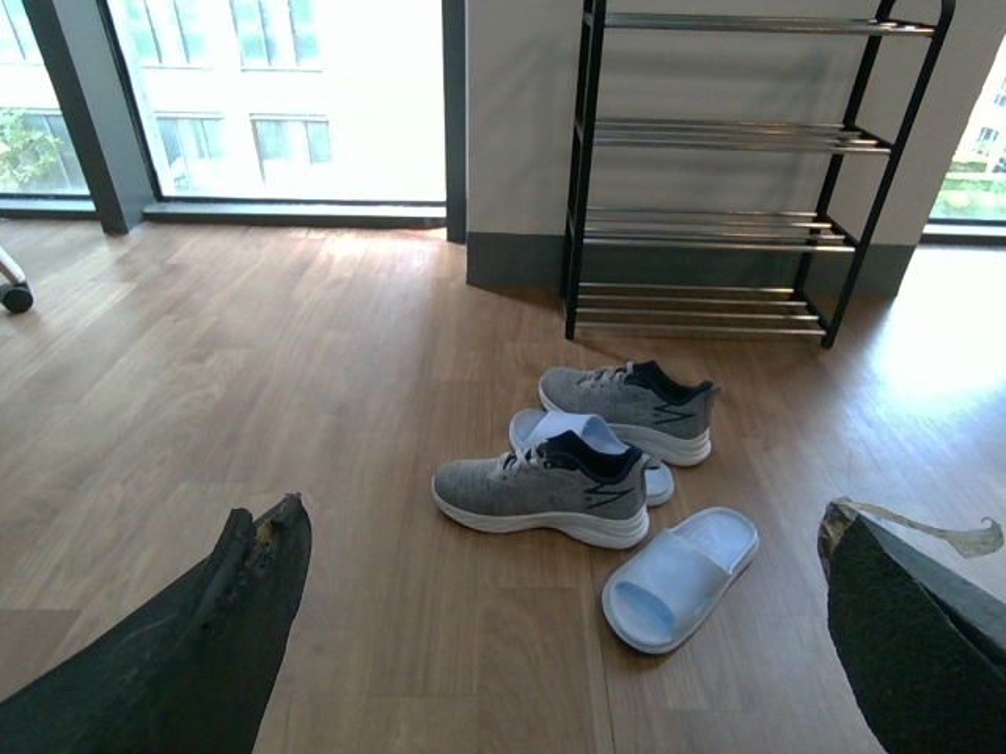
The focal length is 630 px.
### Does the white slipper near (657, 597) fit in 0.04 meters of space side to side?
Nope

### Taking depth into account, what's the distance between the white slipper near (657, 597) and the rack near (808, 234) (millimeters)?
That's roughly 906 millimeters.

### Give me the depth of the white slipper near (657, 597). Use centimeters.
Roughly 63.0 centimeters.

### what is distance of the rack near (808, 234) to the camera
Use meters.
The depth is 1.229 meters.

